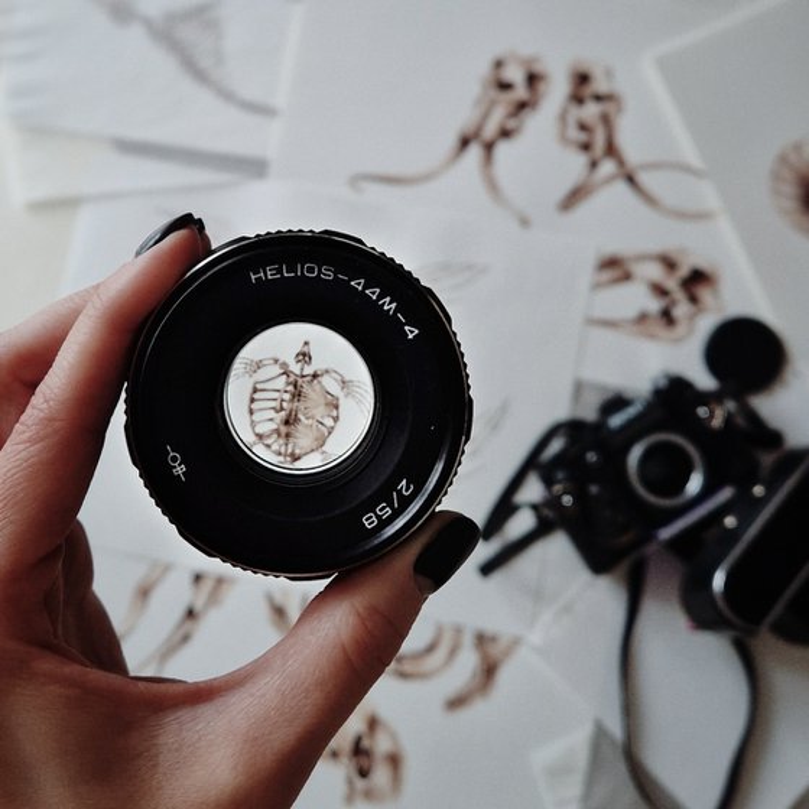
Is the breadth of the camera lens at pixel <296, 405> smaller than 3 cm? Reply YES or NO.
NO.
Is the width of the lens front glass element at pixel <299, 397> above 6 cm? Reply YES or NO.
NO.
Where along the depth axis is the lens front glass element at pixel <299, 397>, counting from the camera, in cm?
26.4
